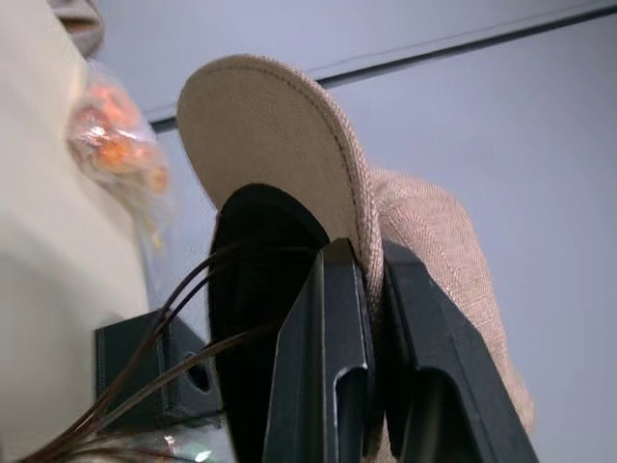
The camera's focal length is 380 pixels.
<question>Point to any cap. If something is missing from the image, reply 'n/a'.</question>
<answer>(279, 145)</answer>
